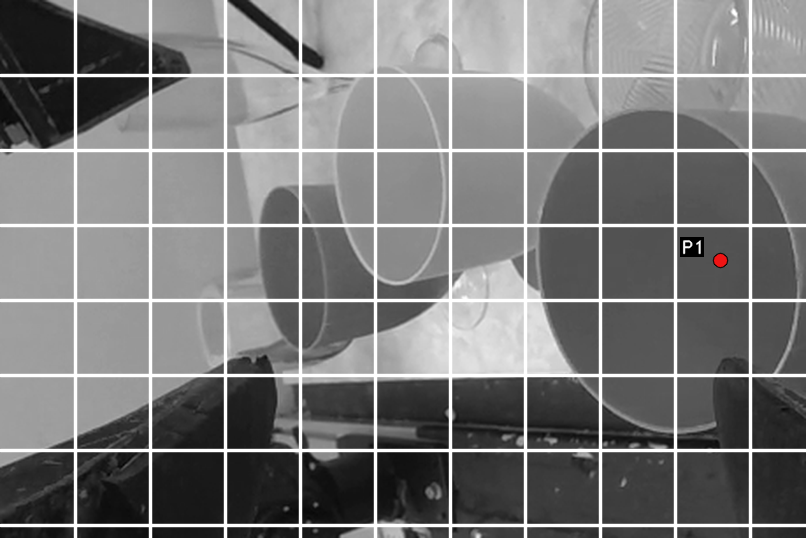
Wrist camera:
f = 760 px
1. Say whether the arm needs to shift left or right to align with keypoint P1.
right
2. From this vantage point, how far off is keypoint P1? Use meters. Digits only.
0.244
